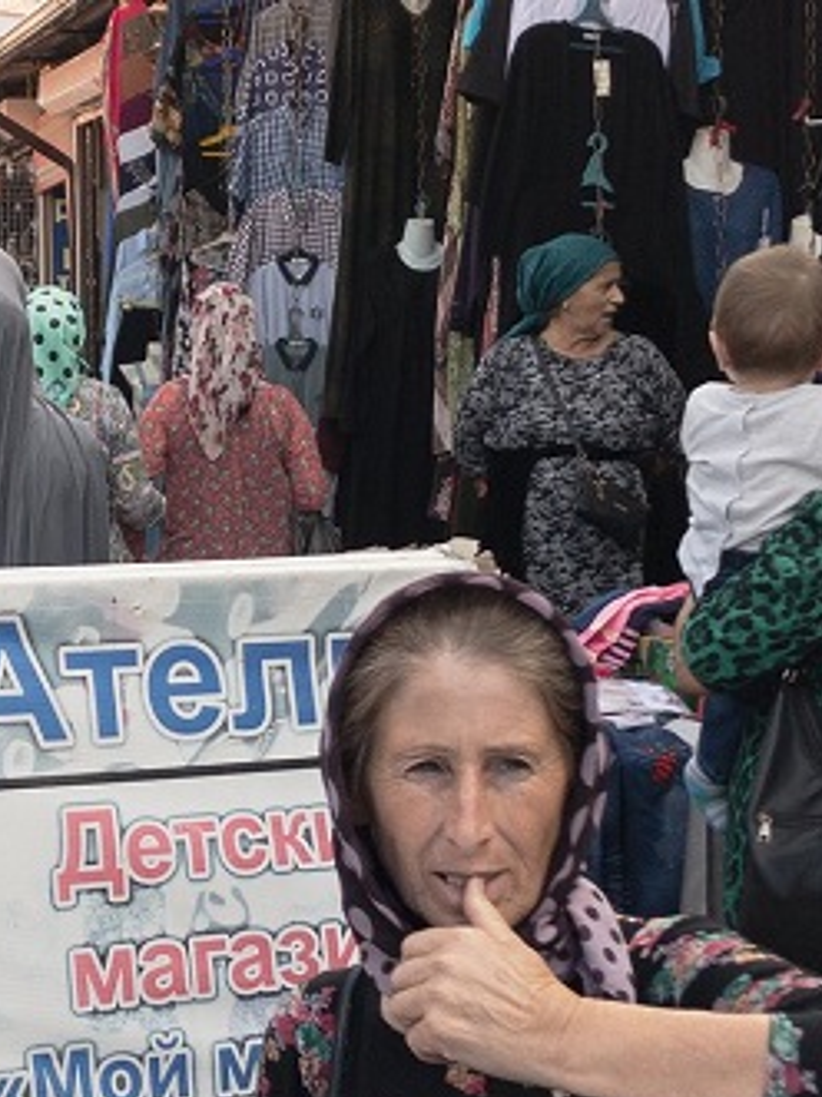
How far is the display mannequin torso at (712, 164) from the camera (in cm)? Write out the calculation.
Edges: (713, 124), (713, 195)
Real size ≈ 22.1 cm
Apparent size = 195 - 124 = 71 px
Focal length ≈ 2440 px
Depth = focal length × real size / apparent size = 2440 × 22.1 / 71 = 759.5 cm
